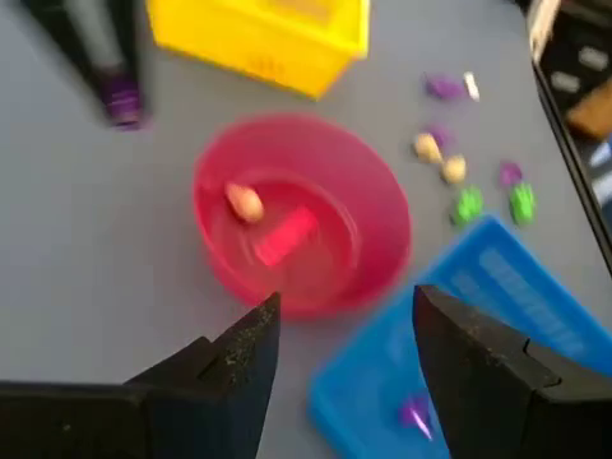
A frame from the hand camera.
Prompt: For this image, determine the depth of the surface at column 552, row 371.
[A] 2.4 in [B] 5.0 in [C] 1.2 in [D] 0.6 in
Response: A

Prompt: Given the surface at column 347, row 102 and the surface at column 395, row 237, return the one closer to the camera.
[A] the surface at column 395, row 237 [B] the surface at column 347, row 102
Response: A

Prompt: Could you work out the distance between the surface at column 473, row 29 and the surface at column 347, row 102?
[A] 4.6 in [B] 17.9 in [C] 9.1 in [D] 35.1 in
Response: C

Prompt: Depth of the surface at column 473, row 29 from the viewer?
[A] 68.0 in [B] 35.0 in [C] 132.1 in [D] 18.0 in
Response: D

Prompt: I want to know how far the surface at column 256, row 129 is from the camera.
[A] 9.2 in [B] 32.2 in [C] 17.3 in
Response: A

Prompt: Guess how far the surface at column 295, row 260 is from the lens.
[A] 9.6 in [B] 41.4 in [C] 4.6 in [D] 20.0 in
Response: A

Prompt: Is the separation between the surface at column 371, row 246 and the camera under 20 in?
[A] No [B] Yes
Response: B

